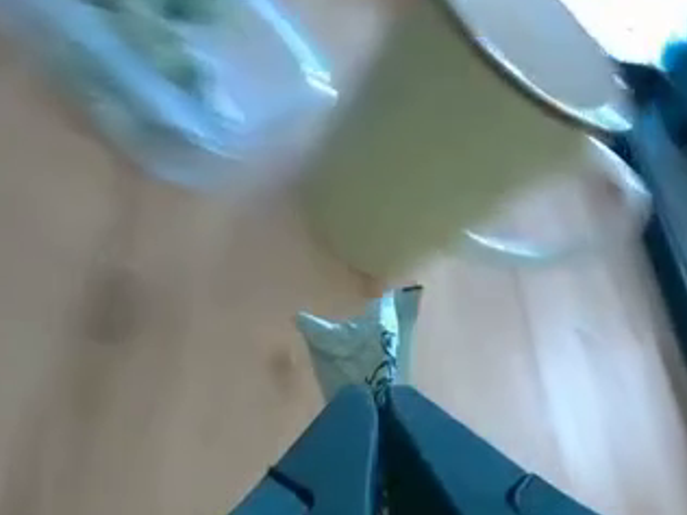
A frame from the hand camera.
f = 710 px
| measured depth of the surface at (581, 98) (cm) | 26.2 |
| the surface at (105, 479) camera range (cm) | 20.6 |
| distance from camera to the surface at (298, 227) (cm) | 31.6 |
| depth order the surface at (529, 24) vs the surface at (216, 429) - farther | surface at (529, 24) |
